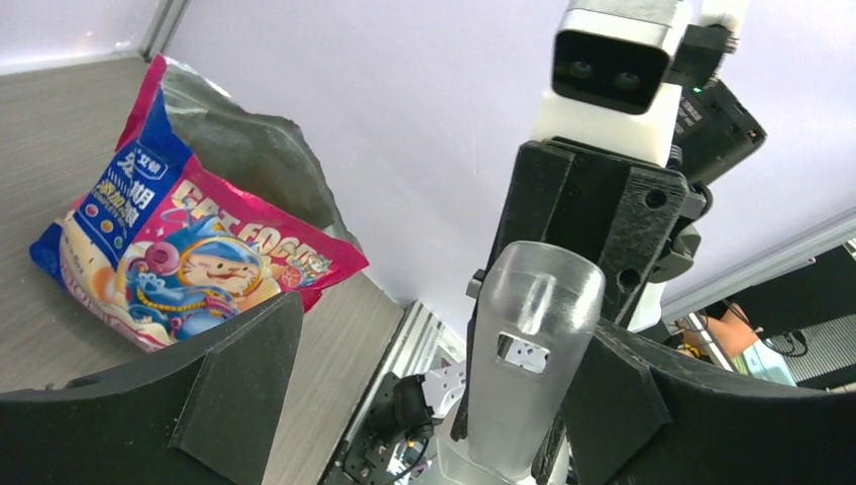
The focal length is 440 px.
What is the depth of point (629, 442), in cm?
8.5
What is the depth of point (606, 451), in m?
0.095
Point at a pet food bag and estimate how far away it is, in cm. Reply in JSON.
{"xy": [203, 229], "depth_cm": 41.2}
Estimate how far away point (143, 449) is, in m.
0.066
